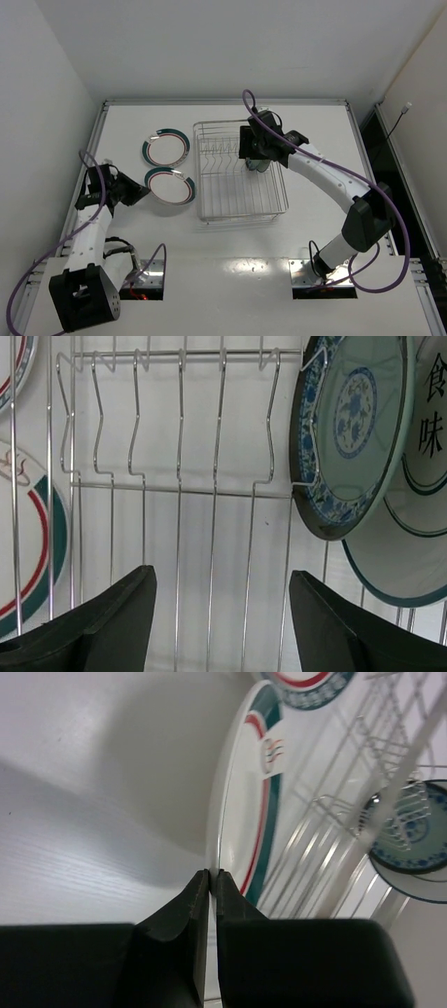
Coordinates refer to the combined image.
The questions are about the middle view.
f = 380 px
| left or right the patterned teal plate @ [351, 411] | right |
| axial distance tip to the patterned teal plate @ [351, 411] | 119mm |
